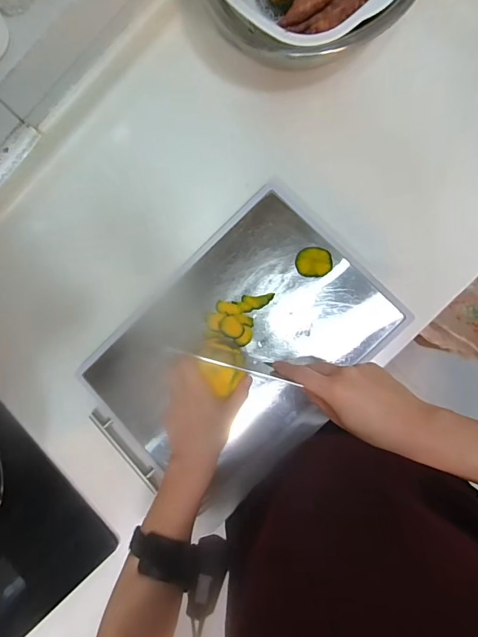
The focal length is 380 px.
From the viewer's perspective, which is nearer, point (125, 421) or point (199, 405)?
point (199, 405)

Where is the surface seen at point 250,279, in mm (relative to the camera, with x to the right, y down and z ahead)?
(12, -56, 550)

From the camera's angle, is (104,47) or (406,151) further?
(406,151)

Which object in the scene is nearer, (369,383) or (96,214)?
(369,383)

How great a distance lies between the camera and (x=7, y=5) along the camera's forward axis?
0.438 meters

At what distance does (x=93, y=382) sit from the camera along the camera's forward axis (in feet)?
1.808

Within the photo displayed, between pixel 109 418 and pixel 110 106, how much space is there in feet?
1.618

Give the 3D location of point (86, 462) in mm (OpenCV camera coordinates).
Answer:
(-234, 218, 548)

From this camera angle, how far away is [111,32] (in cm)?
52.6

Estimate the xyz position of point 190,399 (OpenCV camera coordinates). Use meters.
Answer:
(-0.058, 0.093, 0.425)

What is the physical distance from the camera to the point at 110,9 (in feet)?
1.665

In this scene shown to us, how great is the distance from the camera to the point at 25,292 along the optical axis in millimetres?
584

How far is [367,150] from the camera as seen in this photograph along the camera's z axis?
2.110 feet

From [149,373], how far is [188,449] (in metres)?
0.169

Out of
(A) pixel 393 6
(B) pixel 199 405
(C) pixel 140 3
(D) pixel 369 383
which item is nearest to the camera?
(D) pixel 369 383

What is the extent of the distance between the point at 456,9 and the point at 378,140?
19.5 cm

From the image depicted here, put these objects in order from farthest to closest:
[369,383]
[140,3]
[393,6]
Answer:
[140,3], [393,6], [369,383]

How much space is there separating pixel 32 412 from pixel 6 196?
0.341 m

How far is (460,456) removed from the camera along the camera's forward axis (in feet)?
1.125

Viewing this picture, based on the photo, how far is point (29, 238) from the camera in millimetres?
581

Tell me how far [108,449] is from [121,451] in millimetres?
19

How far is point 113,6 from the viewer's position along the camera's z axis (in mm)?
508

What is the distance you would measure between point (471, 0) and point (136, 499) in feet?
2.829
